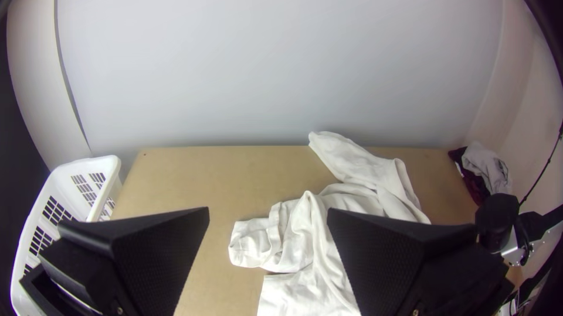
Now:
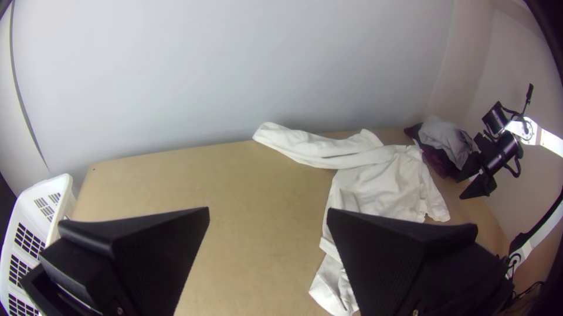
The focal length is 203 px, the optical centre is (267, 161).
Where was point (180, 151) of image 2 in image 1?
[238, 148]
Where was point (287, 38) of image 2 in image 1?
[352, 49]
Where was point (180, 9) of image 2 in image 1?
[249, 6]
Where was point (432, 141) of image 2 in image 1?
[473, 167]
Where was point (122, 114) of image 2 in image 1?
[178, 103]
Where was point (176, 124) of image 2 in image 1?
[233, 120]
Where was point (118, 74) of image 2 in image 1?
[179, 63]
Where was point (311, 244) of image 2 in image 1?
hidden
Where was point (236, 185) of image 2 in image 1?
[295, 190]
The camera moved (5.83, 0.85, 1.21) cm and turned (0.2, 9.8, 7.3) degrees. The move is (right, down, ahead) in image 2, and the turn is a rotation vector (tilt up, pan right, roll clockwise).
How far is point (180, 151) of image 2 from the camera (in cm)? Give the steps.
Match in image 1: (238, 148)
Lens distortion: too large to triangulate
Estimated depth ≈ 48.1 cm
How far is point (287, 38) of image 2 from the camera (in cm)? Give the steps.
Match in image 1: (352, 49)
Lens distortion: too large to triangulate
Estimated depth ≈ 48.6 cm
